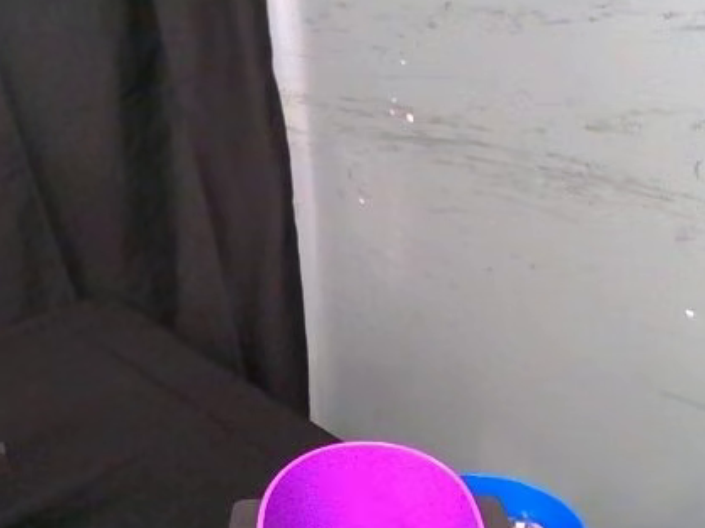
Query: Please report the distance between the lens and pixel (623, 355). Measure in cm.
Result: About 65.5cm
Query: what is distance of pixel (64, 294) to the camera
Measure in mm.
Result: About 793mm
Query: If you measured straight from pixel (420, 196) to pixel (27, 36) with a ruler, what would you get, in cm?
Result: About 45.3cm
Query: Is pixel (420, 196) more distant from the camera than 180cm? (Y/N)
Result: N
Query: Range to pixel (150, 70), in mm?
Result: About 771mm
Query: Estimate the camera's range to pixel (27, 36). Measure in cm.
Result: About 68.0cm
